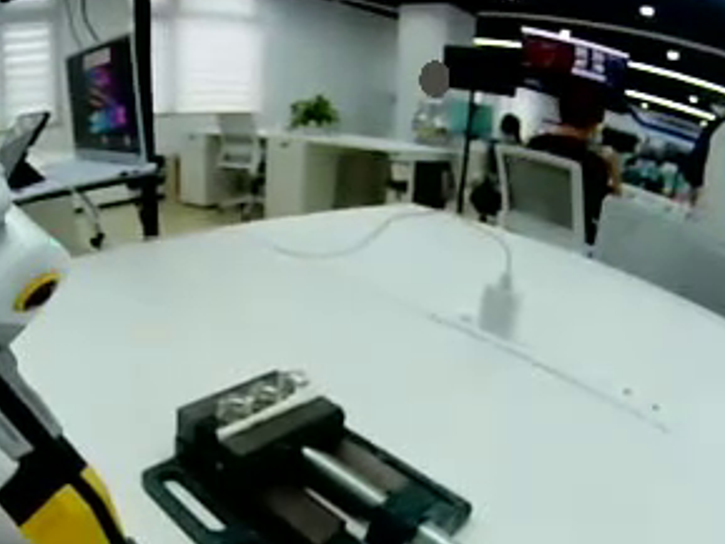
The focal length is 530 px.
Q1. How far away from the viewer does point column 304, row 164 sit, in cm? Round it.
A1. Approximately 388 cm

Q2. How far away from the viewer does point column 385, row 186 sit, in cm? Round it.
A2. Approximately 464 cm

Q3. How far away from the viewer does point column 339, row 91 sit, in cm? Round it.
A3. Approximately 603 cm

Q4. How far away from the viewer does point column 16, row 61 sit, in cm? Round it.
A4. Approximately 359 cm

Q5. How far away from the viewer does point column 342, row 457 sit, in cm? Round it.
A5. Approximately 29 cm

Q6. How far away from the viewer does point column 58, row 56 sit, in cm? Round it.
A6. Approximately 387 cm

